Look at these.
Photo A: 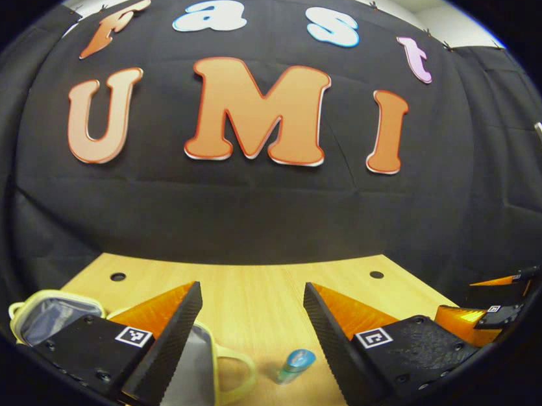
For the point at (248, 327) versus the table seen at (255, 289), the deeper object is the table seen at (255, 289).
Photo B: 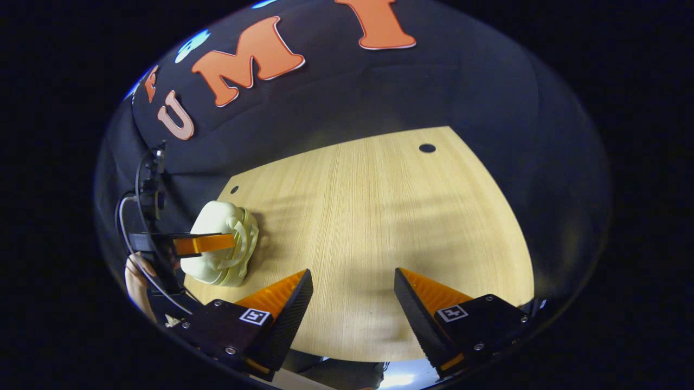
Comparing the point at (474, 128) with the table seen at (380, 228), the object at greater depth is the point at (474, 128).
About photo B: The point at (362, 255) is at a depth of 34 cm.
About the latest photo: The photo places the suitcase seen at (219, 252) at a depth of 30 cm.
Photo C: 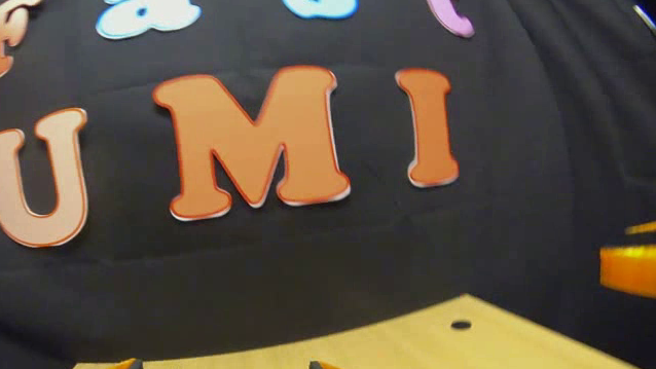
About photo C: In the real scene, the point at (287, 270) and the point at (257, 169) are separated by 27 cm, point to point.
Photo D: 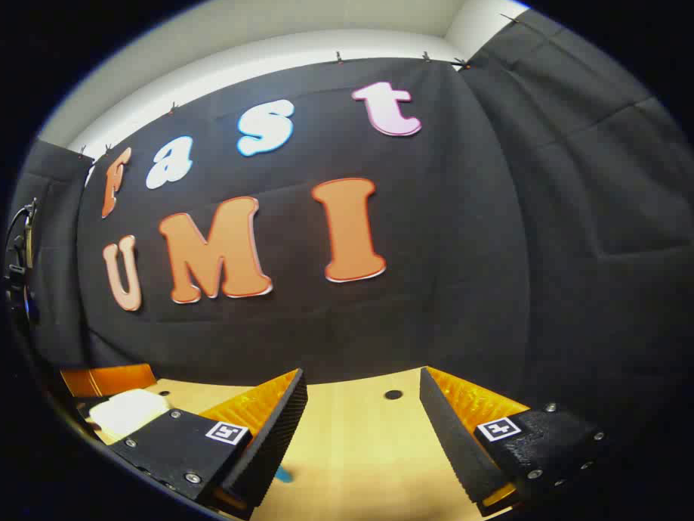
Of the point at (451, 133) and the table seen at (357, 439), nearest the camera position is the table seen at (357, 439).
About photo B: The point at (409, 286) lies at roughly 11 cm from the camera.
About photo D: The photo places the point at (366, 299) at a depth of 65 cm.
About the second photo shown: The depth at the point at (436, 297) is 9 cm.
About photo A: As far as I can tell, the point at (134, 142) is 46 cm from the camera.
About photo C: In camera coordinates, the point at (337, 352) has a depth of 73 cm.
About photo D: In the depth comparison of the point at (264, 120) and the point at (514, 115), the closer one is the point at (514, 115).
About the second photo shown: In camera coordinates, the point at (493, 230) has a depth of 26 cm.
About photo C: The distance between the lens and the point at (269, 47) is 67 cm.
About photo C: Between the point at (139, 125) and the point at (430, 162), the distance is 68 cm.
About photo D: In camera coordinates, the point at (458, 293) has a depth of 63 cm.
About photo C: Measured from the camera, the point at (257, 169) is 66 cm away.
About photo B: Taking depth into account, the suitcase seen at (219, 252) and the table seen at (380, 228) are 37 cm apart.
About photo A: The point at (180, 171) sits 52 cm from the camera.
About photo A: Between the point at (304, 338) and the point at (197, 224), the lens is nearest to the point at (304, 338).
